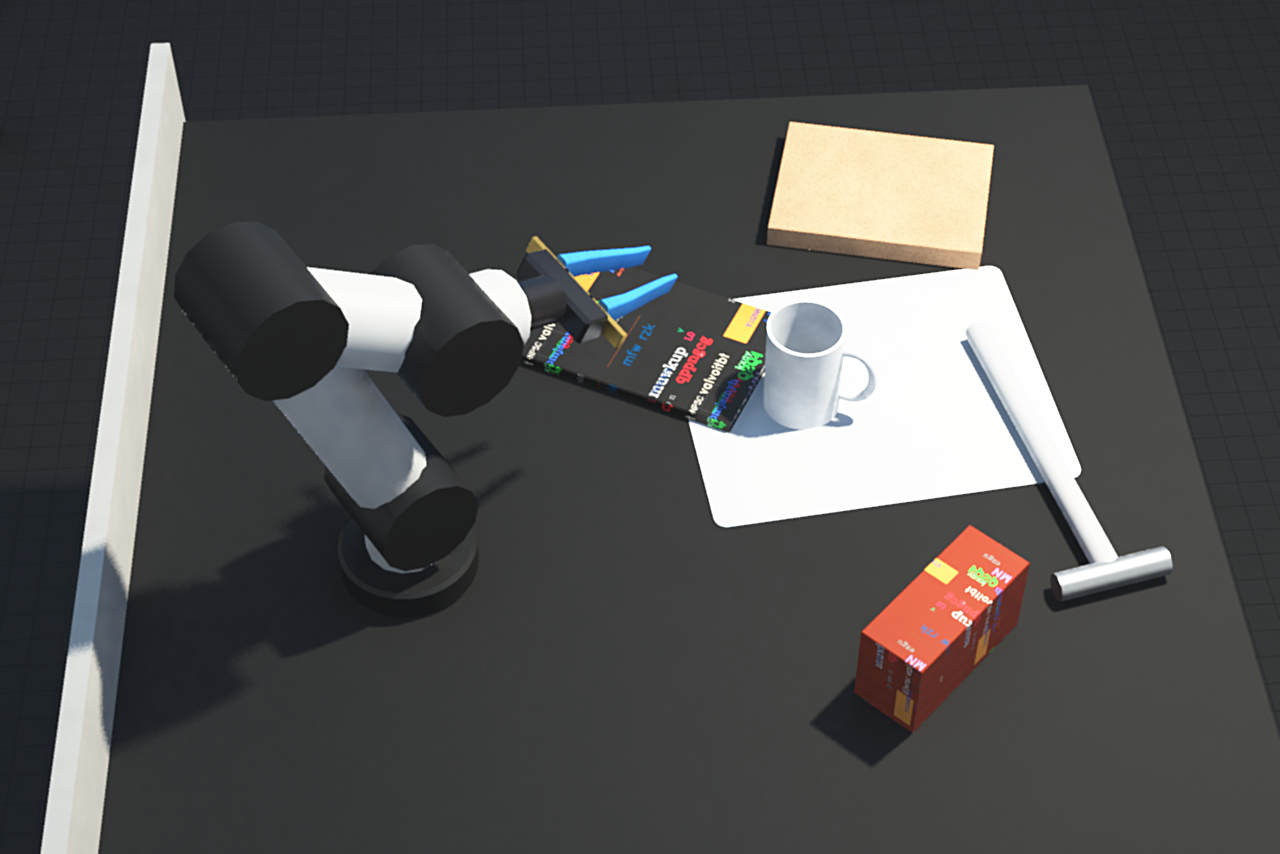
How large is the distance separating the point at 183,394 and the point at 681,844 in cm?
71.5

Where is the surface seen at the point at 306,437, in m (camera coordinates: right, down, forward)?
(-0.279, 0.009, 1.878)

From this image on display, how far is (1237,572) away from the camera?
128.19 inches

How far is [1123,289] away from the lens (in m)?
2.341

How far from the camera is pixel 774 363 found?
2.163 meters

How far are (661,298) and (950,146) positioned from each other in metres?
0.385

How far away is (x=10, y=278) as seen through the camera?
12.033 feet

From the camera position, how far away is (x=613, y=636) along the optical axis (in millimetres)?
2047

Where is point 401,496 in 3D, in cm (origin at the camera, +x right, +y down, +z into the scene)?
(-20.9, 6.1, 196.2)

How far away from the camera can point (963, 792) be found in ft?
6.351

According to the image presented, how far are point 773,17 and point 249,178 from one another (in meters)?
1.846

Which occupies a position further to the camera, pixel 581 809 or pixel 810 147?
pixel 810 147

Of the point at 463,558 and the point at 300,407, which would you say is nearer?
the point at 300,407

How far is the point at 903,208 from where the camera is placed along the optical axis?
238.3cm

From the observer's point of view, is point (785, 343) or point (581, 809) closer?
point (581, 809)

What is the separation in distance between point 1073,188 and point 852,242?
27.1 centimetres

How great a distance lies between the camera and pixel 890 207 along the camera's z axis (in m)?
2.385
